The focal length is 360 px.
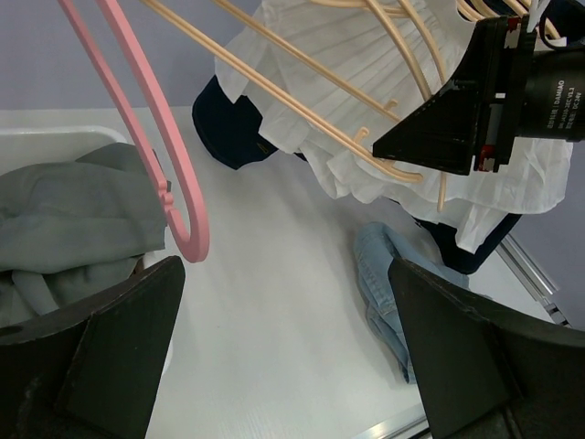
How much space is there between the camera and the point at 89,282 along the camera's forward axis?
34.7 cm

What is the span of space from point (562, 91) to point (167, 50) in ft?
2.106

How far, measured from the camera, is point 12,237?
32.9cm

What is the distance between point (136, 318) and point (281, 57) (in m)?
0.423

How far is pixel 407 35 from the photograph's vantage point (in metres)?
0.409

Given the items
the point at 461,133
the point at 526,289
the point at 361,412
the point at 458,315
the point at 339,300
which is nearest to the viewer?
the point at 458,315

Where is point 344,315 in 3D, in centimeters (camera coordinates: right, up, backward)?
(8.5, -15.6, -60.2)

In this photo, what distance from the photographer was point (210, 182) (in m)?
0.681

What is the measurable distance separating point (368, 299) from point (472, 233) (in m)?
0.192

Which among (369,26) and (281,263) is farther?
(281,263)

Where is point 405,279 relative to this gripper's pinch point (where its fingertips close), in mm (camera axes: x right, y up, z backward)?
(44, -2, 15)

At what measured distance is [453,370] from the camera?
9.5 cm

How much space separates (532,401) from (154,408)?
489mm

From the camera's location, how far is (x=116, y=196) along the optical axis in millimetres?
383

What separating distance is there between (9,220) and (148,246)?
0.134 meters

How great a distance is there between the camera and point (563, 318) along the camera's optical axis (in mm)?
768

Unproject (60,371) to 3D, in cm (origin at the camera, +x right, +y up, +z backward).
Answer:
(-4.6, -3.0, -7.0)

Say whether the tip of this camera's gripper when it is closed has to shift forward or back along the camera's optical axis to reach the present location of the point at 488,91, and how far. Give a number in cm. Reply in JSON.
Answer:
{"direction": "forward", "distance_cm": 8.0}

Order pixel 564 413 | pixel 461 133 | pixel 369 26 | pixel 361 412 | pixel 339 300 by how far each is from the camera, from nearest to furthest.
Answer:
1. pixel 564 413
2. pixel 461 133
3. pixel 369 26
4. pixel 361 412
5. pixel 339 300

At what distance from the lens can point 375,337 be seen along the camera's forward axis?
594 millimetres

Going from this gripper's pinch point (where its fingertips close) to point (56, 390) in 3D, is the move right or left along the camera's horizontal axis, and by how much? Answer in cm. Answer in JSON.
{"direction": "left", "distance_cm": 4.5}

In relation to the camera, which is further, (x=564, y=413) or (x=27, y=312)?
(x=27, y=312)

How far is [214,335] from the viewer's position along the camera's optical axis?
20.56 inches

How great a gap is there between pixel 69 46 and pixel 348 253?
602 millimetres

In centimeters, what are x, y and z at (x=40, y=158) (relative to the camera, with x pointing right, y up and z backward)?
(-32.5, 8.2, -45.2)

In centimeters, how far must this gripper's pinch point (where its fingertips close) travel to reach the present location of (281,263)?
47.7

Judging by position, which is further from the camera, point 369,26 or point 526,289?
point 526,289
